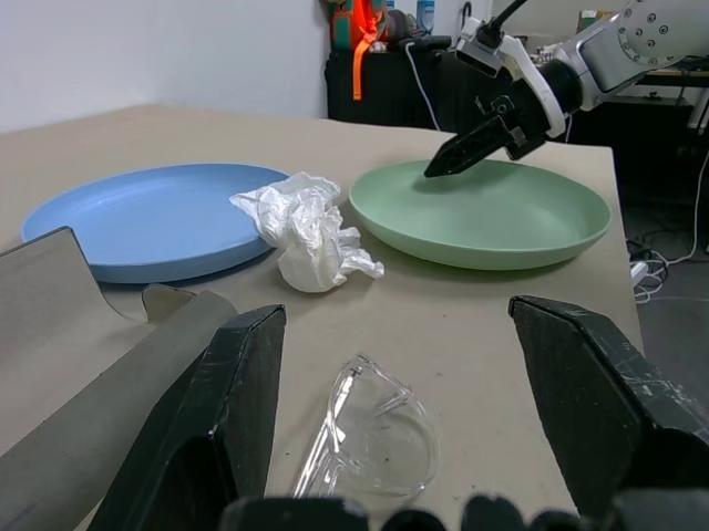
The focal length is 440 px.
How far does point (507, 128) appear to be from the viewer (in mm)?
360

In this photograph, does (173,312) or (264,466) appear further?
(173,312)

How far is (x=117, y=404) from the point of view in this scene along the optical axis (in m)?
0.15

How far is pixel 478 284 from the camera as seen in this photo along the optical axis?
26.4 centimetres

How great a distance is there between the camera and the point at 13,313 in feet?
0.68

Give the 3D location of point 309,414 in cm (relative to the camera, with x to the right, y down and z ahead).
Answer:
(-1.9, 6.0, 17.9)

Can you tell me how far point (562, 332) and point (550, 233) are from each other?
0.27 m

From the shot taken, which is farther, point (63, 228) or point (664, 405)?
point (63, 228)

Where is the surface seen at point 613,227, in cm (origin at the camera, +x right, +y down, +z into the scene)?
(19.8, -3.1, 33.3)

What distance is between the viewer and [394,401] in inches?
7.30

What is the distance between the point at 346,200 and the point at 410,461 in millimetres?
256

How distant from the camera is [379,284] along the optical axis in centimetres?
26.3

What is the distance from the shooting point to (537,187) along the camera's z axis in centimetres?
36.9

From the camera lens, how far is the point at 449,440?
169mm

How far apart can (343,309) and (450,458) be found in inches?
4.02

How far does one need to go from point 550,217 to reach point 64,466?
0.34 m
